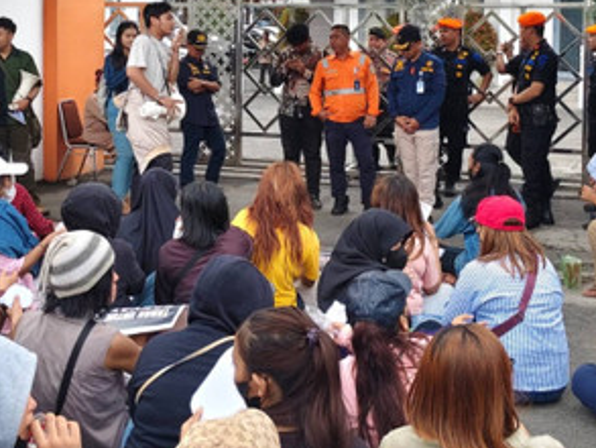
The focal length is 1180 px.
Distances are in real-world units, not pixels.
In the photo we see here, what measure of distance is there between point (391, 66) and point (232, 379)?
8.90 m

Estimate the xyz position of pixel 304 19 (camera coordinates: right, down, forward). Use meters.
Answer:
(0.07, -2.27, 13.02)

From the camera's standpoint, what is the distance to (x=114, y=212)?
6.27 meters

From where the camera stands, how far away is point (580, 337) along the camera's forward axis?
743cm

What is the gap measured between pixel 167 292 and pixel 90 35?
7.40 meters

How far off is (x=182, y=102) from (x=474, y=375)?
6.91 meters

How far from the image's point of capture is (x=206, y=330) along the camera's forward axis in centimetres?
428

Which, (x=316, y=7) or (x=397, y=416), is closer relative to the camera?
(x=397, y=416)

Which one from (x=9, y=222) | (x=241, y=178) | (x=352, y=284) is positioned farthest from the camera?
(x=241, y=178)

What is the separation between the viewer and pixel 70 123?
480 inches

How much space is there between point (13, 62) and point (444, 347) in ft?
25.8

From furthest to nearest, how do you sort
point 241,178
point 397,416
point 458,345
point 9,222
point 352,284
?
point 241,178
point 9,222
point 352,284
point 397,416
point 458,345

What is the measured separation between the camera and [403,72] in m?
10.7

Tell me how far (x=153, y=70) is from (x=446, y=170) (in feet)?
10.6

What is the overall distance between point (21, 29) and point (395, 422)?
350 inches

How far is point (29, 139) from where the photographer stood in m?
10.8

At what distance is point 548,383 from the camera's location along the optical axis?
593 centimetres

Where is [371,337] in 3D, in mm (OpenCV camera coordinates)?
(270, 417, 4371)

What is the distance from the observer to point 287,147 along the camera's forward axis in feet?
38.9

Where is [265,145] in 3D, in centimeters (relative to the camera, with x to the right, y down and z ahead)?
(-44, -105, 1577)

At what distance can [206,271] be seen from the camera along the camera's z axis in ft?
14.5

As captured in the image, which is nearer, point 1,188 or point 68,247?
point 68,247
